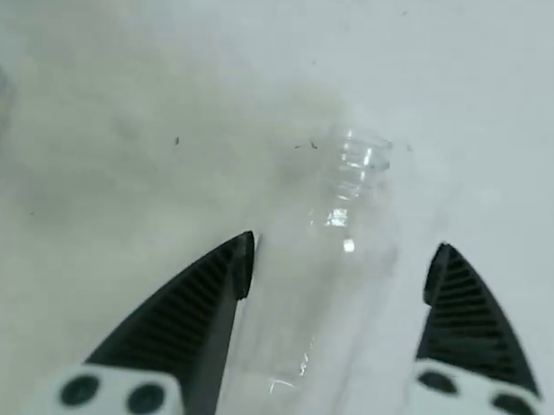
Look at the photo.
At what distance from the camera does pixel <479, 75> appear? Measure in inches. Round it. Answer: Roughly 5 in
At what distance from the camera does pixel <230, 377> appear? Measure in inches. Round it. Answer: Roughly 7 in
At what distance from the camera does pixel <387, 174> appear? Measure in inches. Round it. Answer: Roughly 6 in
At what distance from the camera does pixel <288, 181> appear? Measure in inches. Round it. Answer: Roughly 5 in
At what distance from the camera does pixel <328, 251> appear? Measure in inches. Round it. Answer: Roughly 6 in
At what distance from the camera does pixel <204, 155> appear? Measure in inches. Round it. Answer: Roughly 5 in
